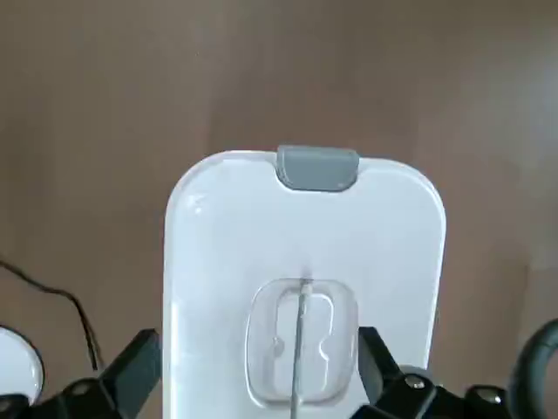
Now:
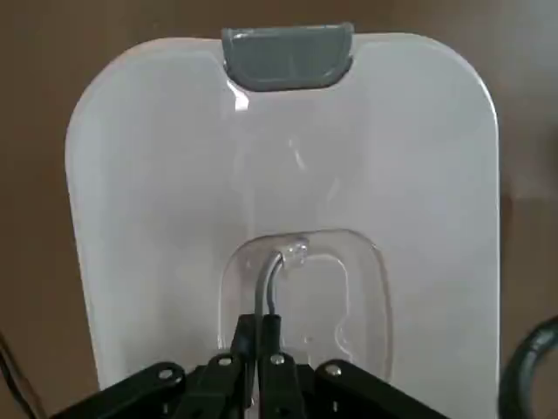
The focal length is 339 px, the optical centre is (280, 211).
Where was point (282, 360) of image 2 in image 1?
on the gripper
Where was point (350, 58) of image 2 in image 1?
[356, 176]
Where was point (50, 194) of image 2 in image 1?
[137, 230]
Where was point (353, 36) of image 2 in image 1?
[359, 160]
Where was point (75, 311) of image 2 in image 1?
[144, 319]
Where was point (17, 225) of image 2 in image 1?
[112, 251]
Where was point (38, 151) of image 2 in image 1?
[133, 198]
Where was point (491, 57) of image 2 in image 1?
[512, 138]
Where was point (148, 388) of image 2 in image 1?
on the gripper
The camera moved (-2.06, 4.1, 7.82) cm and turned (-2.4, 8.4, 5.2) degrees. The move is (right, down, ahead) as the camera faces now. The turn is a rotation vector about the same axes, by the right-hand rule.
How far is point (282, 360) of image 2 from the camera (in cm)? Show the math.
Same point in image 1: it moves with the camera, so can't triangulate
Depth ≈ 10.7 cm
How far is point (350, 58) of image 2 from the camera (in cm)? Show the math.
Same point in image 1: (356, 176)
Lens distortion: small
Without the rotation = (356, 176) rotated by (2.4, -8.4, -5.2) degrees = (301, 158)
Parallax in y = 158 - 58 = 100 px
Pixels from centre = 158 - 211 = -53 px
Depth = (focal length × move down - pixels from centre × move ahead) / parallax = (339 × 4.1 - (-53) × 7.82) / 100 = (1389.9 - (-414.46)) / 100 = 1804.36 / 100 = 18.0 cm
